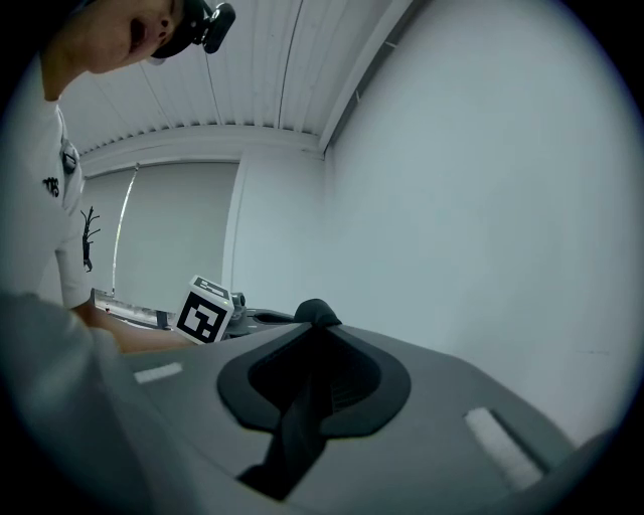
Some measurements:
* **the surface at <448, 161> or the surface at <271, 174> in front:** The surface at <448, 161>
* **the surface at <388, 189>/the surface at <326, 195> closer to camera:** The surface at <388, 189>
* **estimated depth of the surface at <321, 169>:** 1.8 m
